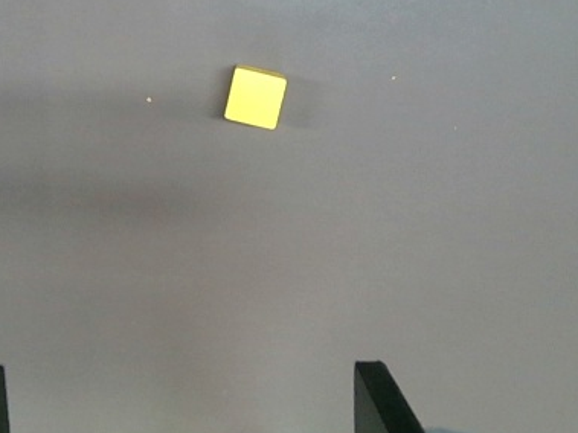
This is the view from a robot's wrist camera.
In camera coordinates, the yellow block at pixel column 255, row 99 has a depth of 55.1 centimeters.
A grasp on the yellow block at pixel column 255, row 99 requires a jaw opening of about 4.8 centimeters.
